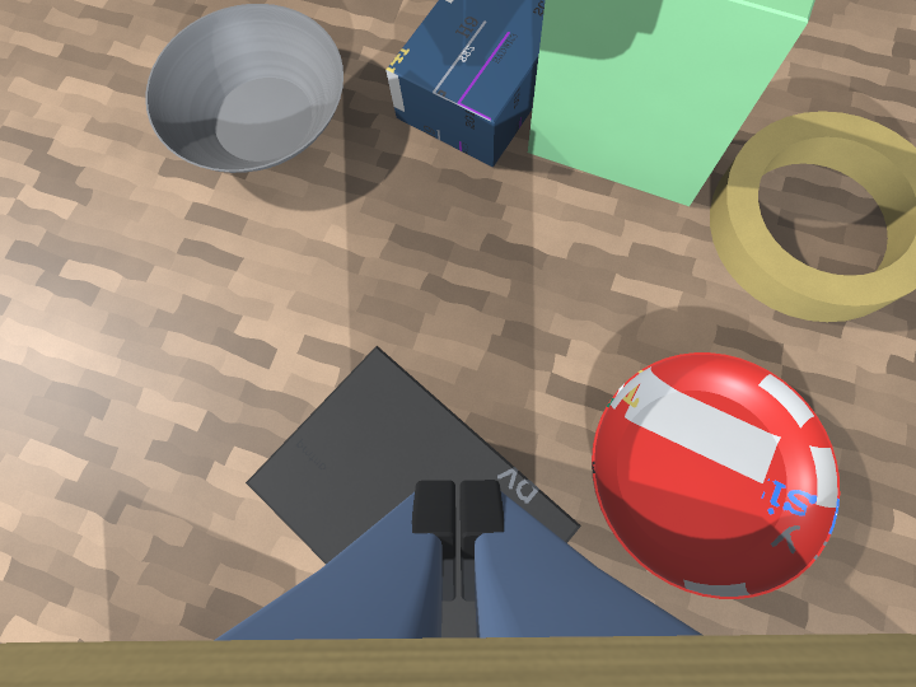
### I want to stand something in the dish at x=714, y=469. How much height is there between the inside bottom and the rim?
Approx. 0.017 m.

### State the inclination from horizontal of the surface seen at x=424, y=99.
Approx. 90°.

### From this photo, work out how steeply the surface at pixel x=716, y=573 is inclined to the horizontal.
Approx. 36°.

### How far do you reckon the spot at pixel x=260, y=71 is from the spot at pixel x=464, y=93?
Approx. 0.135 m.

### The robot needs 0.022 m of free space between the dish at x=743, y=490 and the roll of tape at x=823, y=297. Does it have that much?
Yes.

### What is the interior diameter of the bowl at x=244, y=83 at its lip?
Approx. 0.104 m.

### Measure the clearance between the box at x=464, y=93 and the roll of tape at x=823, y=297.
Approx. 0.110 m.

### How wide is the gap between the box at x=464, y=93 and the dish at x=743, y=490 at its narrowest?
Approx. 0.138 m.

